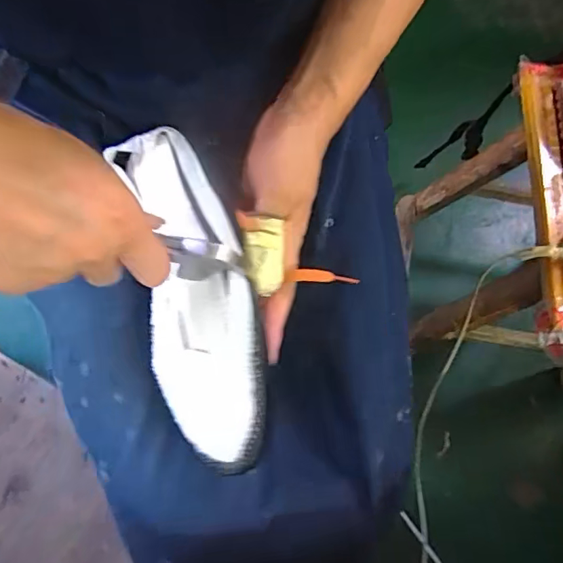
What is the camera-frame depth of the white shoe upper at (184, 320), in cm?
34.3
